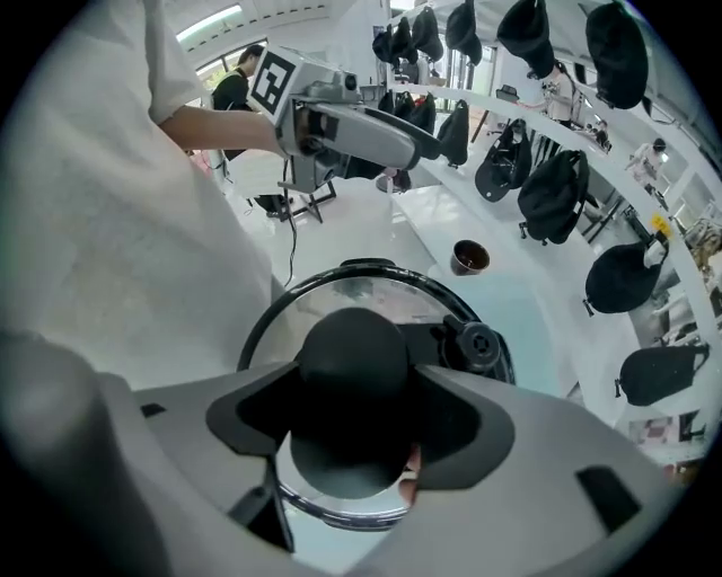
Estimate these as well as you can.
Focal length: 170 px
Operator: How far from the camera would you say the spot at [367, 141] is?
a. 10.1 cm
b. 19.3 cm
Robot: a
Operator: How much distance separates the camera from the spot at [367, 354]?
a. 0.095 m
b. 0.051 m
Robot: a
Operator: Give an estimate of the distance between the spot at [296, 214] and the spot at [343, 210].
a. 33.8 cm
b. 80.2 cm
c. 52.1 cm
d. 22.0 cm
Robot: c
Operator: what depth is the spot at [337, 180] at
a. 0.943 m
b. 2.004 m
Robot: b
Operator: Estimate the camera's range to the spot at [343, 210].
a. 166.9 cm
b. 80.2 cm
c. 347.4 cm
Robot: a
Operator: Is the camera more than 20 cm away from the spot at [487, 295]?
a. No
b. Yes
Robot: b
